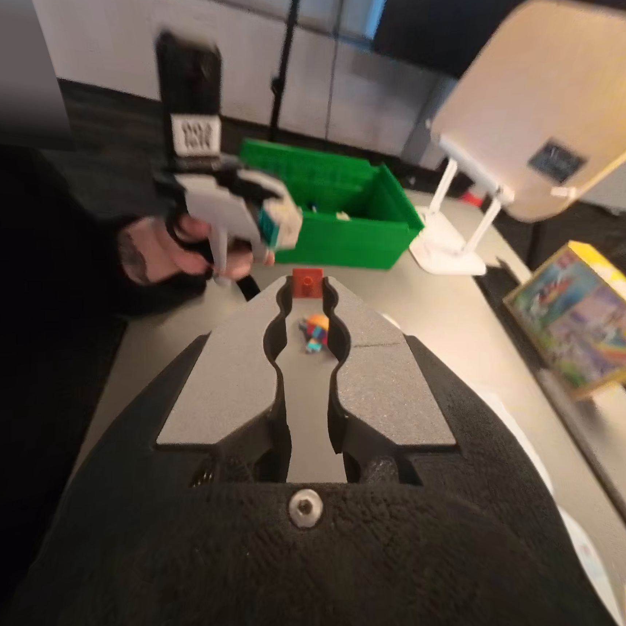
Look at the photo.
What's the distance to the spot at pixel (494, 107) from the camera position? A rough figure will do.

The estimated depth of the spot at pixel (494, 107) from the camera is 51 cm.

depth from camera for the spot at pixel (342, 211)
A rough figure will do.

The spot at pixel (342, 211) lies at roughly 64 cm from the camera.

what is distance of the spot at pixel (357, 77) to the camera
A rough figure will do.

From where the picture was taken, the spot at pixel (357, 77) is about 238 cm away.

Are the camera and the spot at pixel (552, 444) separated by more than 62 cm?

no

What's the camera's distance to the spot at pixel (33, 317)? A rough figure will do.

The spot at pixel (33, 317) appears at a camera distance of 23 cm.

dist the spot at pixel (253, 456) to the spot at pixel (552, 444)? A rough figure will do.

The Euclidean distance from the spot at pixel (253, 456) to the spot at pixel (552, 444) measures 48 cm.

